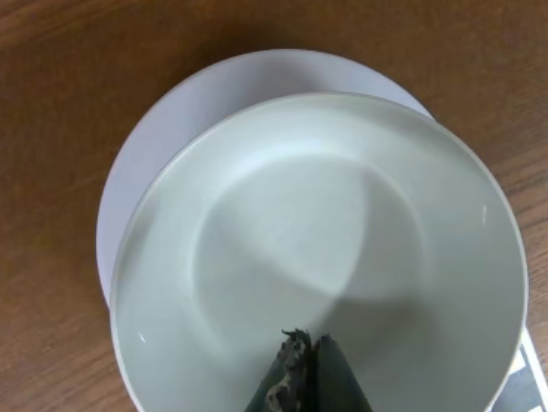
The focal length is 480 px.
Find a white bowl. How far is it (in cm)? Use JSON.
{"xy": [322, 223], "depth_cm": 18.1}
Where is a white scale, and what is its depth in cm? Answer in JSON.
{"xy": [258, 77], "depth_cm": 17.6}
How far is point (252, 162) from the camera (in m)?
0.169
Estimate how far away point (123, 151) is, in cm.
17.2
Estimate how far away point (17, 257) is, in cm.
20.4
